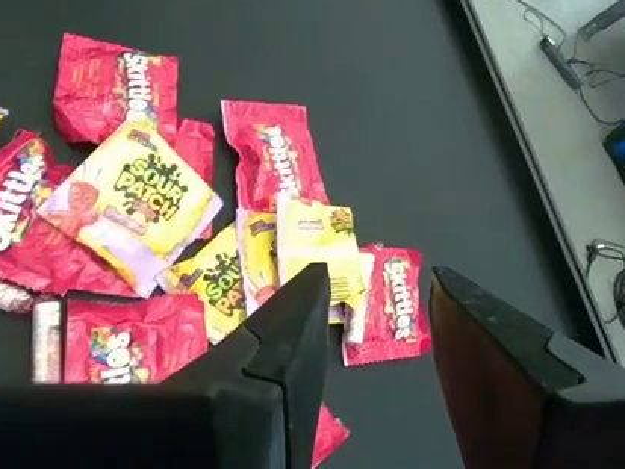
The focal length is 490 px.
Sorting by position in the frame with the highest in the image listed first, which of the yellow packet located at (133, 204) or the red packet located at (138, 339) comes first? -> the yellow packet
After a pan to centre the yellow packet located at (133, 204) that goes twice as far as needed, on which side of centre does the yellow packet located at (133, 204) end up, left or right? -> right
